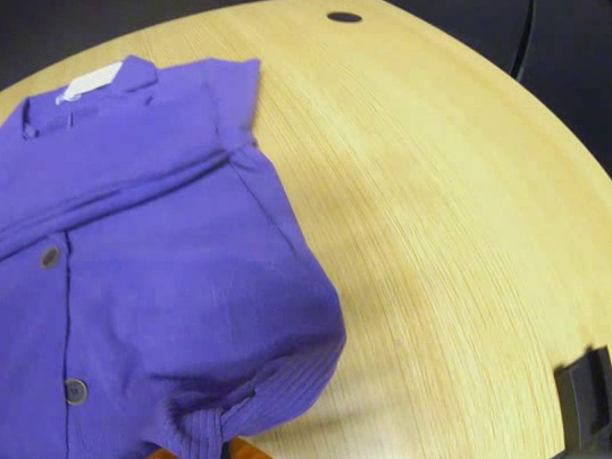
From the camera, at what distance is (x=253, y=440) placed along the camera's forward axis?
6.99 inches

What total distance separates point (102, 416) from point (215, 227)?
166mm

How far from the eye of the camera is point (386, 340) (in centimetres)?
21.6

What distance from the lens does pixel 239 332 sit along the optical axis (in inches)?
8.23

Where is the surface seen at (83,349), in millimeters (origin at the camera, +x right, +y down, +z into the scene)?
(-144, 88, 195)

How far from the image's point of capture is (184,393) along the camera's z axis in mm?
180

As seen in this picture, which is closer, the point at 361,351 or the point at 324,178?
the point at 361,351

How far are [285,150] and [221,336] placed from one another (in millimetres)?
181

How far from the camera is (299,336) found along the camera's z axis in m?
0.209

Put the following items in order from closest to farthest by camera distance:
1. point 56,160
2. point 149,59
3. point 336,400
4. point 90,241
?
point 336,400
point 90,241
point 56,160
point 149,59

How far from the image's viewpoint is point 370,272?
0.792 feet

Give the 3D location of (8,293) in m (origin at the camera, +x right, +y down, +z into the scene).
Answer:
(-0.229, 0.049, 0.212)

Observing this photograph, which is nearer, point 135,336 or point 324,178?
point 135,336

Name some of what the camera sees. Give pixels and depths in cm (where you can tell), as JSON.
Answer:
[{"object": "desk", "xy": [464, 245], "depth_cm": 25.4}, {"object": "dark block", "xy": [583, 395]}]

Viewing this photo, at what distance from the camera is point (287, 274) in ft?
0.764

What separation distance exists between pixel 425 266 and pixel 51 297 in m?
0.268

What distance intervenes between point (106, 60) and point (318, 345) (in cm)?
53.1

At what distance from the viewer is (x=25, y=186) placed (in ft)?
0.870
